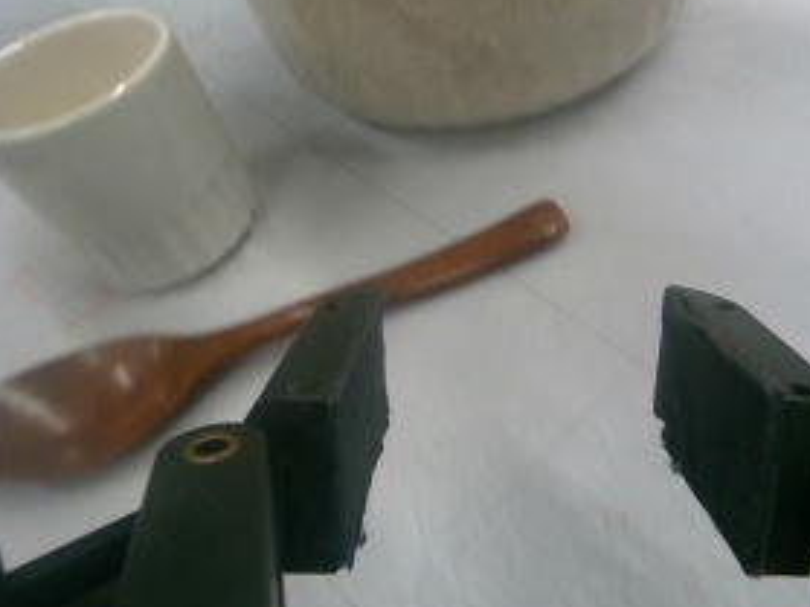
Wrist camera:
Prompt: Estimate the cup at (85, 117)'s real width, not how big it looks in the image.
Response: 6.0 cm

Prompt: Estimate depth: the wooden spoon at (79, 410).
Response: 17.5 cm

